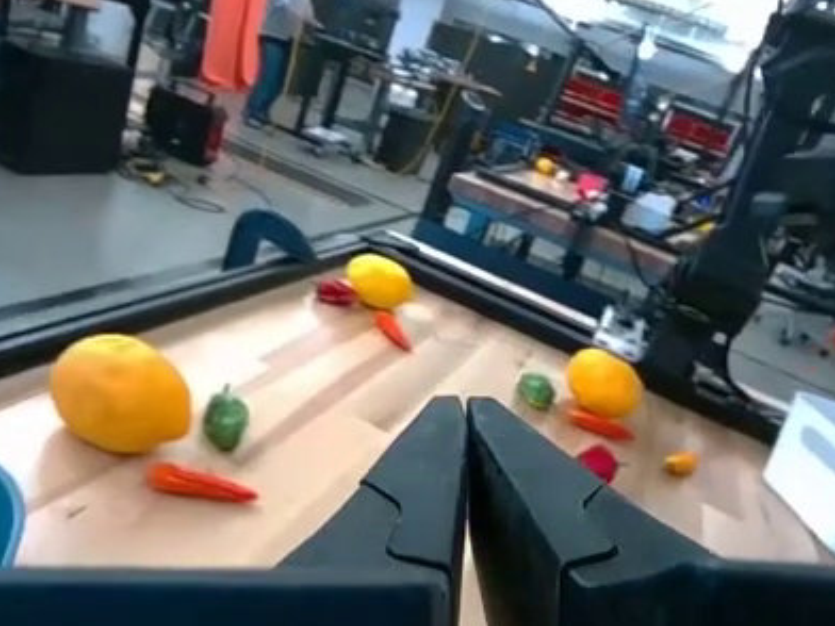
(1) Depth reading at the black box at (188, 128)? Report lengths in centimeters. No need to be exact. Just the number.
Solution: 437
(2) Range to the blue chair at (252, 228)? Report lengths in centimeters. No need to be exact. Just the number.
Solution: 72
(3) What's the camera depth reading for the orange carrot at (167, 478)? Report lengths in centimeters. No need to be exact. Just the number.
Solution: 35
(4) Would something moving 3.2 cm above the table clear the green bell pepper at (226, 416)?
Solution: yes
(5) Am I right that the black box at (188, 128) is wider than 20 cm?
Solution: yes
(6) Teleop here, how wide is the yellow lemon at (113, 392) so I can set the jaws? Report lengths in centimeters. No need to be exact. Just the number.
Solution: 7
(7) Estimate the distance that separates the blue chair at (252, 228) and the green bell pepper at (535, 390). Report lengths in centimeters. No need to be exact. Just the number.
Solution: 33
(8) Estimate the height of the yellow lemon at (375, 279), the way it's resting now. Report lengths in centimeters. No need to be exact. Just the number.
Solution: 3
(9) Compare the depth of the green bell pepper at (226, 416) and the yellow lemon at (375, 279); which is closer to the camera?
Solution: green bell pepper
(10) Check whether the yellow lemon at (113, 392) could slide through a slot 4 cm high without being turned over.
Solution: no
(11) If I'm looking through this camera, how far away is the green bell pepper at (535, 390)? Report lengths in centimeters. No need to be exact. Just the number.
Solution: 60
